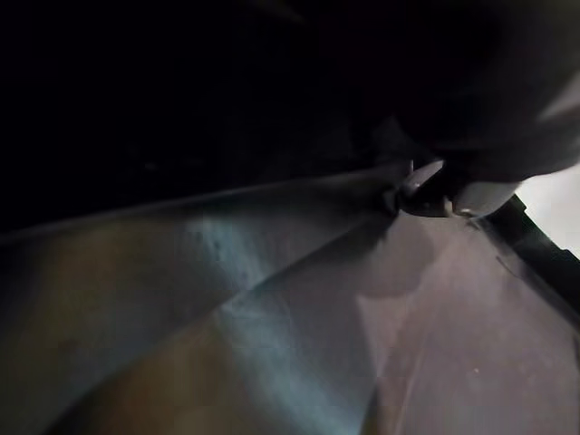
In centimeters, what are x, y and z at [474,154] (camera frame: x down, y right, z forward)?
(-1.9, 4.5, 7.0)

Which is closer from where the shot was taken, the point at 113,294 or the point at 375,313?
the point at 113,294

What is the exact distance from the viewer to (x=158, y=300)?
0.061 meters

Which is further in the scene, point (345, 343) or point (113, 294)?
point (345, 343)

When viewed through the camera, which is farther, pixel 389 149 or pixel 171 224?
pixel 389 149

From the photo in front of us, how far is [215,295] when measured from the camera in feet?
0.226

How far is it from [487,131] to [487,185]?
0.031 meters

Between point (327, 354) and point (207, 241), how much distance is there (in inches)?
1.78

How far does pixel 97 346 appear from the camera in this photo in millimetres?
53

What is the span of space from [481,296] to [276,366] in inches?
4.37

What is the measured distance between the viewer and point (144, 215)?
6.8 centimetres

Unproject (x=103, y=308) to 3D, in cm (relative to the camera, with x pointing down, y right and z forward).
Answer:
(1.7, -4.0, 5.6)

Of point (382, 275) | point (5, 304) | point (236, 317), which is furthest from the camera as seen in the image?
point (382, 275)

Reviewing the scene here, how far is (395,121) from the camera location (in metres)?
0.087

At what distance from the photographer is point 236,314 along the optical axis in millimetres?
70

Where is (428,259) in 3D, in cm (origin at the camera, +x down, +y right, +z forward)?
(1.5, 5.7, 12.2)

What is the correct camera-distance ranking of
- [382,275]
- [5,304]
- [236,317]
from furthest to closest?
[382,275]
[236,317]
[5,304]

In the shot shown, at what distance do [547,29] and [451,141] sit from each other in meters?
0.028

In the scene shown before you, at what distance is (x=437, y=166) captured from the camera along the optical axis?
0.336 ft

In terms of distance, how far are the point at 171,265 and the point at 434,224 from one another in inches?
5.02

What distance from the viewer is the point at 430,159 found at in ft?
0.355

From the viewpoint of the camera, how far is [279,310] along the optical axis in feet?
0.249

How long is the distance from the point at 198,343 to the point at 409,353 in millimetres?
63
